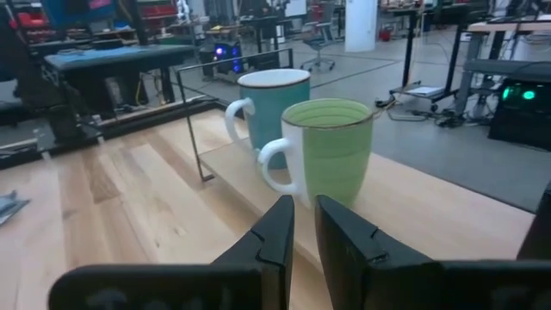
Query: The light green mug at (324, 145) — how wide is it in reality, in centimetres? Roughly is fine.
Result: 9 centimetres
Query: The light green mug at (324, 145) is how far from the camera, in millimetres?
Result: 238 millimetres
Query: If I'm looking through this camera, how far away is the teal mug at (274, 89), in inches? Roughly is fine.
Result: 13 inches
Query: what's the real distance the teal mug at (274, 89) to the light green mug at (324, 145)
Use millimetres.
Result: 119 millimetres
